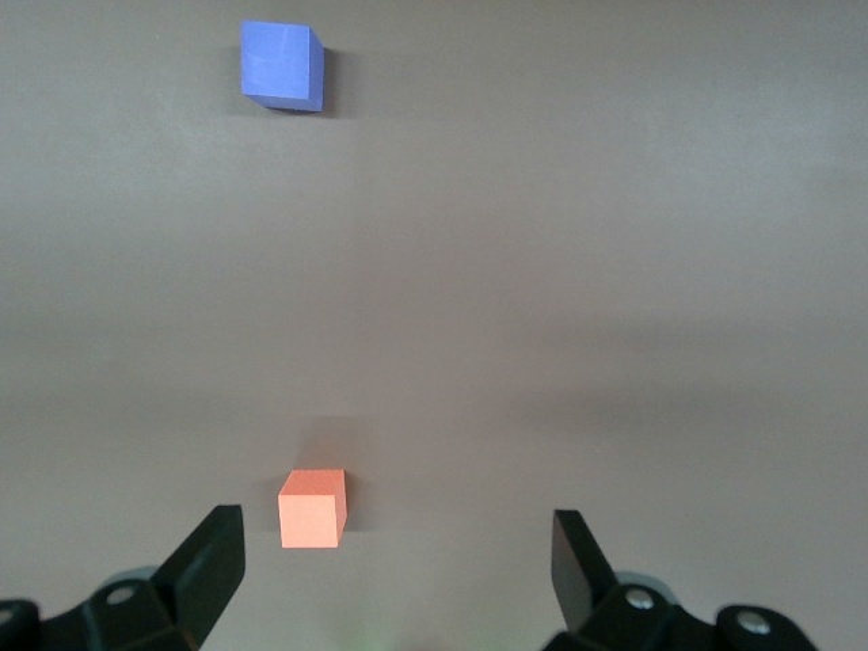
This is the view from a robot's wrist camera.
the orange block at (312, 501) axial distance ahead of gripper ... 37.5 cm.
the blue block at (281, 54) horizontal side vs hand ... Left.
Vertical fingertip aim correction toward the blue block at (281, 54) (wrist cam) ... Up.
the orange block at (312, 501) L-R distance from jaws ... Left: 11.8 cm.
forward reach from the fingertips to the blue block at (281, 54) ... 32.6 cm.
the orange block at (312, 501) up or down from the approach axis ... Down.
